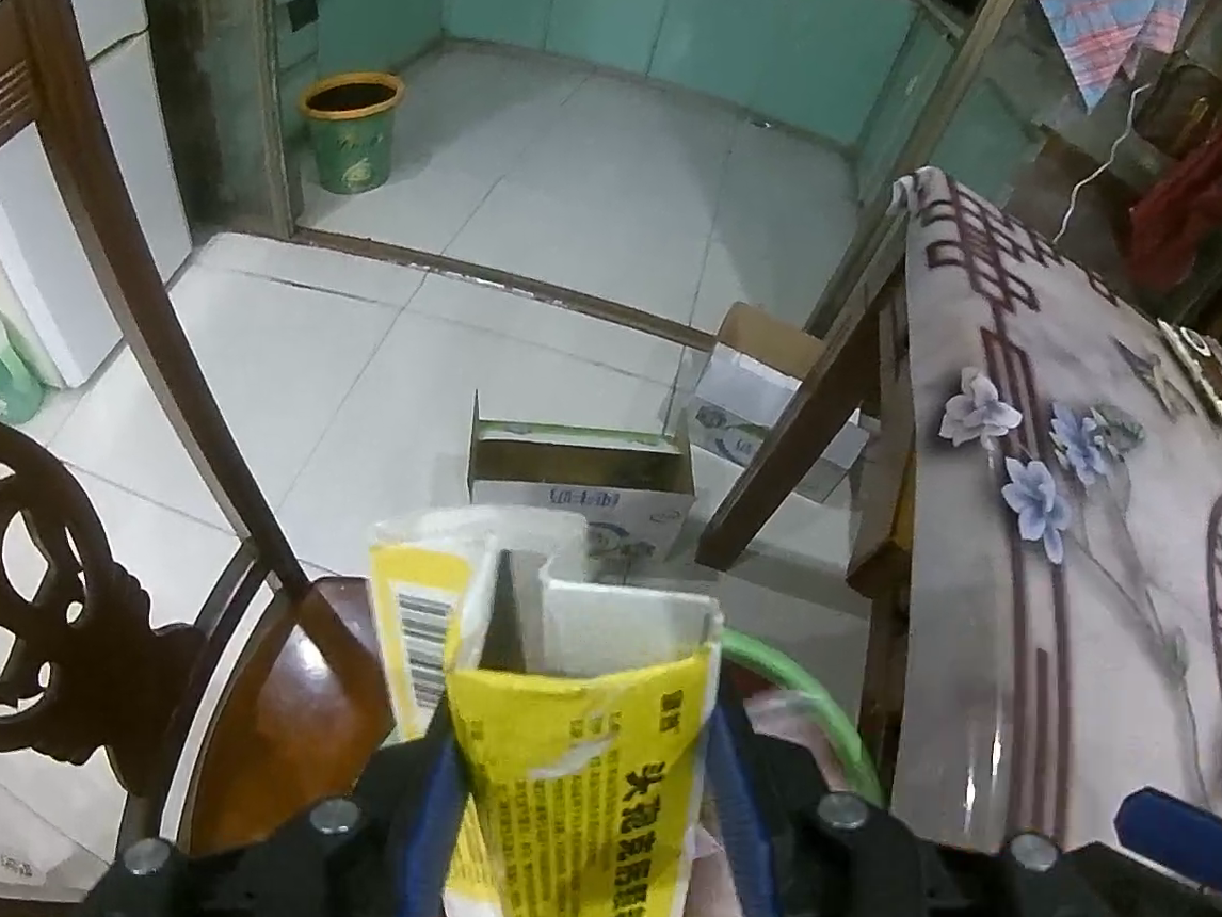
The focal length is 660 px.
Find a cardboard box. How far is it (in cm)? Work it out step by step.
Pixel: (625, 482)
Edges: (468, 475), (689, 512)
Apparent size = sqrt((689 - 468)^2 + (512 - 475)^2) = 224 px
True size ≈ 32.6 cm
Depth = focal length * true size / apparent size = 660 * 32.6 / 224 = 96.1 cm
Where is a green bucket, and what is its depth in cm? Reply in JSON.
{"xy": [364, 159], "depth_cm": 139.6}
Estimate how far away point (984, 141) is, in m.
0.836
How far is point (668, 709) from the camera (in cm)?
10.1
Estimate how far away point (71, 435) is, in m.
1.003
